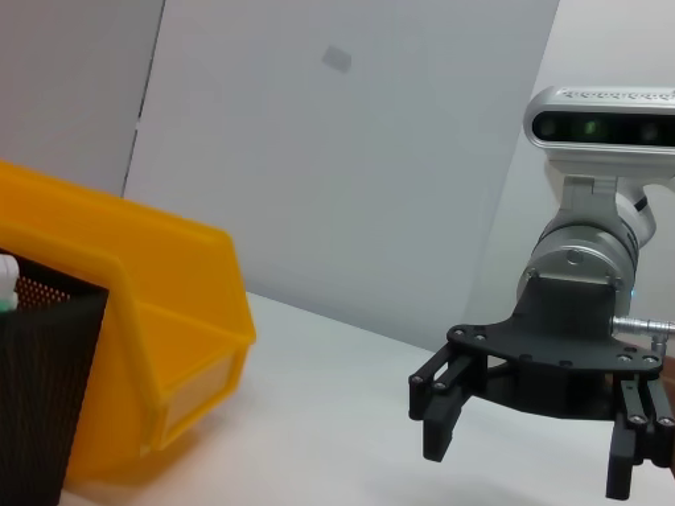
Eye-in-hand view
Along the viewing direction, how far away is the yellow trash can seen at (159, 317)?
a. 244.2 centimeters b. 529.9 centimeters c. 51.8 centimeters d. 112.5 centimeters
c. 51.8 centimeters
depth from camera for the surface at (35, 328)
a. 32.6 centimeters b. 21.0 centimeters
a. 32.6 centimeters
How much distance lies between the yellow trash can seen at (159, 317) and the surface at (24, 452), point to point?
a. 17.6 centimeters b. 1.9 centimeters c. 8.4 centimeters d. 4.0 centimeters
a. 17.6 centimeters
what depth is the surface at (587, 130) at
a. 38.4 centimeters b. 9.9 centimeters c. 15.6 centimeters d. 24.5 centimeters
a. 38.4 centimeters
